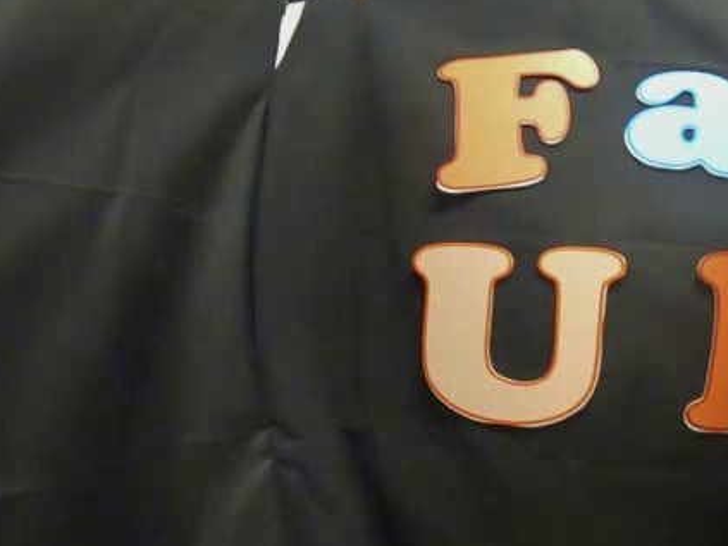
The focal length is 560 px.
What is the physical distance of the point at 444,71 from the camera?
98.0 cm

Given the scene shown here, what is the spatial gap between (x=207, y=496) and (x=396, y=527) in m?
0.35

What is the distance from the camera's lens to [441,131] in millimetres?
950

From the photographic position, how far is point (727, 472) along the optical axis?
25.22 inches

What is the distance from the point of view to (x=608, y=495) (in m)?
0.72

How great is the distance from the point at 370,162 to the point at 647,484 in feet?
2.57

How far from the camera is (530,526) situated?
0.76 meters

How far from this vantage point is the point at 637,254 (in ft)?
2.52

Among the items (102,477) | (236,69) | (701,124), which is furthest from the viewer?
(236,69)

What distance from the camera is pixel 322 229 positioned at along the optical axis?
0.98 m

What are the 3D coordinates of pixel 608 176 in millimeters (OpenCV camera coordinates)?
(382, -191, 824)

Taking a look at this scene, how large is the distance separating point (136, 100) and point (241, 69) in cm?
28.0

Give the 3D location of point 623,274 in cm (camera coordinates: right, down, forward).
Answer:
(39.1, -0.5, 77.0)

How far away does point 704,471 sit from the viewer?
65.7 cm

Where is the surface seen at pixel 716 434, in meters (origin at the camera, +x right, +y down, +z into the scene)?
(0.518, 0.268, 0.659)

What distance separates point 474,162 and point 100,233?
23.65 inches

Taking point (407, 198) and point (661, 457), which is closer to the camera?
point (661, 457)

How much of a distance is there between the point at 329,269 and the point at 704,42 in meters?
0.85

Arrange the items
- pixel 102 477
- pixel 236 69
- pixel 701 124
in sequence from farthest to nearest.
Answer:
pixel 236 69
pixel 701 124
pixel 102 477

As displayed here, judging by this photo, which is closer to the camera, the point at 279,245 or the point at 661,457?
the point at 661,457

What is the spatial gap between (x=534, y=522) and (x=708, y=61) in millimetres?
1004

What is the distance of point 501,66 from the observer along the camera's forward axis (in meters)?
0.95
